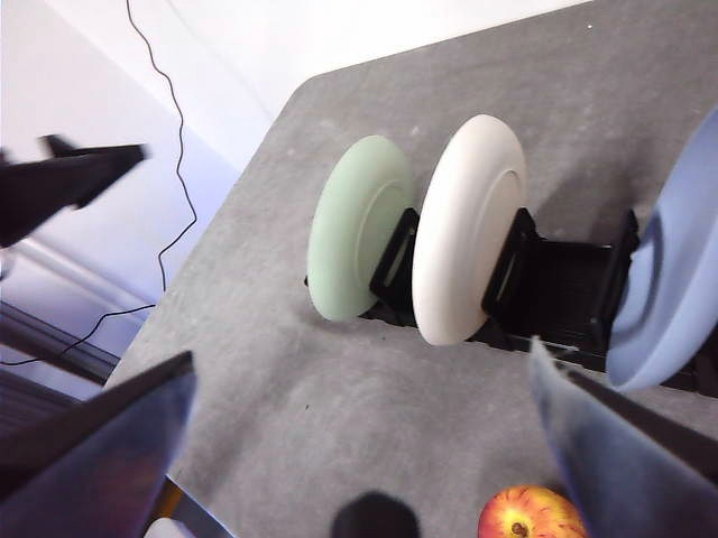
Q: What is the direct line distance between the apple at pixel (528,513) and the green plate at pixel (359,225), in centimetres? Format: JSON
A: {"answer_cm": 27.0}
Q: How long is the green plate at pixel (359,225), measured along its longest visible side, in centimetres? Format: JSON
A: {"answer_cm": 18.5}
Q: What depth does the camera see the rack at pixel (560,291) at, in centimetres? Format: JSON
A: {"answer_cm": 48.0}
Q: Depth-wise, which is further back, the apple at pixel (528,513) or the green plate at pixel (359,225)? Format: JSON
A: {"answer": "green plate"}
